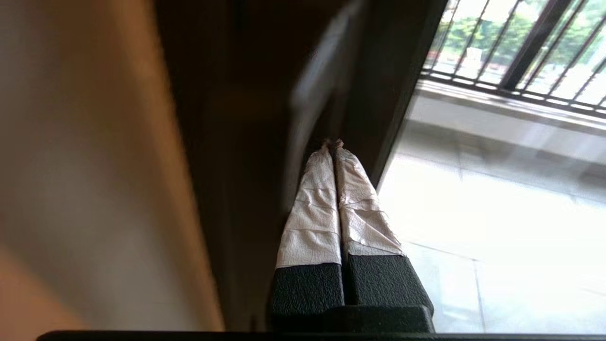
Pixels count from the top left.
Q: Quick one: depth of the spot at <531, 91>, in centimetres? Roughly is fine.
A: 178 centimetres.
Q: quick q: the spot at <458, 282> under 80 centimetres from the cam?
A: No.
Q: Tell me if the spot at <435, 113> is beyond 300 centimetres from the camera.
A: No.
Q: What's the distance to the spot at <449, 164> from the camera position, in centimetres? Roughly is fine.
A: 169 centimetres.
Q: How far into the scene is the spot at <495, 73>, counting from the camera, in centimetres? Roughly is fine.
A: 179 centimetres.
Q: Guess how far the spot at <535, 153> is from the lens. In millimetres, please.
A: 1785 millimetres.
